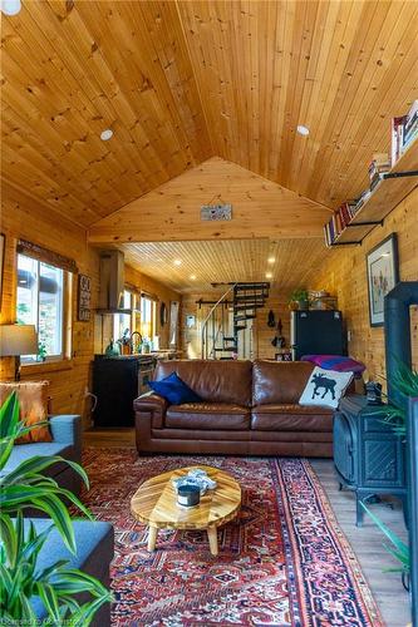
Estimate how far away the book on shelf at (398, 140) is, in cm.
247.5
